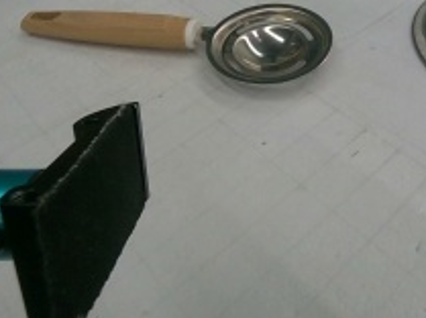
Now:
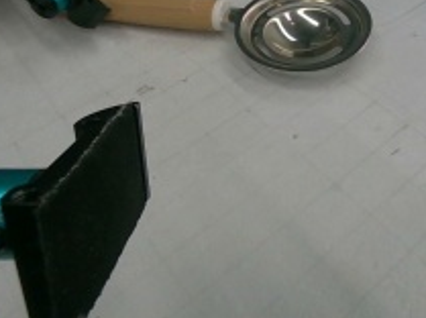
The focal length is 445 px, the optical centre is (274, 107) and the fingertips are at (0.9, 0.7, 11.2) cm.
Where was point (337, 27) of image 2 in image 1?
[301, 42]
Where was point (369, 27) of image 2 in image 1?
[331, 42]
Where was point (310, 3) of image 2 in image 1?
[277, 21]
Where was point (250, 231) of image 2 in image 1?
[223, 229]
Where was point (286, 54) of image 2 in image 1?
[254, 68]
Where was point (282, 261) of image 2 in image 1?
[252, 256]
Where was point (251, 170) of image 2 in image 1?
[223, 175]
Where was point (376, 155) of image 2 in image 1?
[337, 158]
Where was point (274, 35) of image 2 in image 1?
[243, 52]
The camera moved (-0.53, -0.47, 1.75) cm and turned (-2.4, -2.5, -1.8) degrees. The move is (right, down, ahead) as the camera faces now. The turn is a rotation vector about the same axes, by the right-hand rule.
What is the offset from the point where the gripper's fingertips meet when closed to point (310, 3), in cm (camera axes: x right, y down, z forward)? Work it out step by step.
In image 1: (277, 21)
Lens distortion: small, but the parallax is too slight for a reliable depth
Depth by eye ≈ 25.5 cm
Right of the camera = (x - centre x) * depth / focal length = (310 - 274) * 25.5 / 445 = 2.1 cm
Down from the camera = (y - centre y) * depth / focal length = (3 - 107) * 25.5 / 445 = -6.0 cm
Offset = (right, down, depth) - fingertips = (2.1, -6.0, 25.5) - (0.9, 0.7, 11.2) = (1.2, -6.7, 14.3) cm
Between the fingers? no
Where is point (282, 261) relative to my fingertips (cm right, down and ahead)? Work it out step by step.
In image 1: (252, 256)
Lens distortion: small
Corrected for the turn = (252, 256) rotated by (2.4, 2.5, 1.8) degrees = (267, 235)
Disparity in y = 235 - 261 = -26 px
Pixels from centre = 235 - 107 = 128 px
Depth = (focal length * move down - pixels from centre * move ahead) / disparity = (445 * (-0.47) - 128 * 1.75) / (-26) = (-209.15 - 224) / (-26) = -433.15 / (-26) = 16.7 cm
Right of the camera = (x - centre x) * depth / focal length = (282 - 274) * 16.7 / 445 = 0.3 cm
Down from the camera = (y - centre y) * depth / focal length = (261 - 107) * 16.7 / 445 = 5.8 cm
Offset = (right, down, depth) - fingertips = (0.3, 5.8, 16.7) - (0.9, 0.7, 11.2) = (-0.6, 5.1, 5.5) cm
Between the fingers? no
